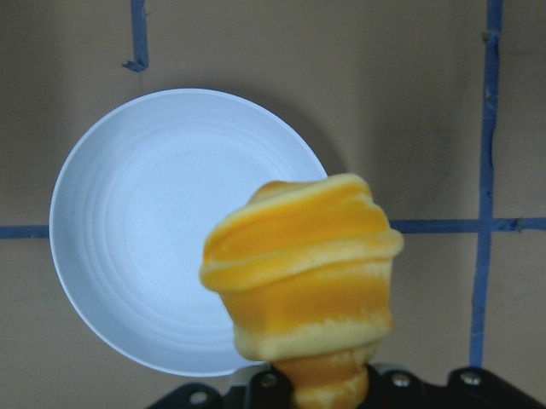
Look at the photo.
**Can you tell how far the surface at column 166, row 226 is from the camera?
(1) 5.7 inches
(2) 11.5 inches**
2

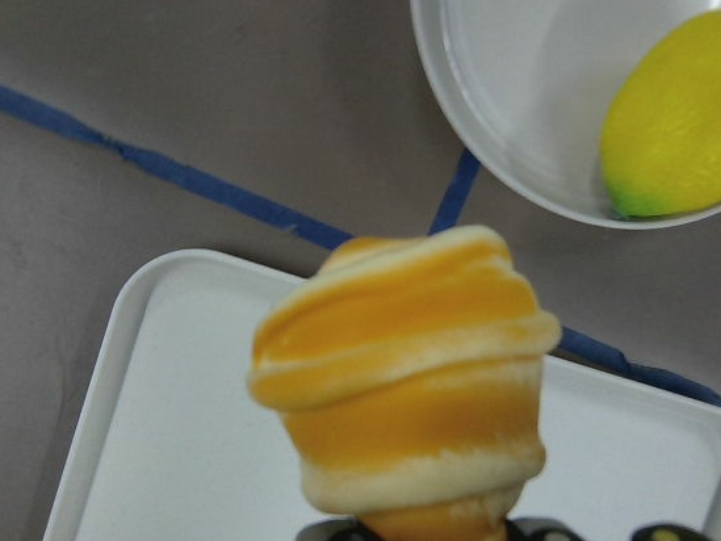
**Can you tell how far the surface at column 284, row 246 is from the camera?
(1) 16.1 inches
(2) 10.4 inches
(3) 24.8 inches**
2

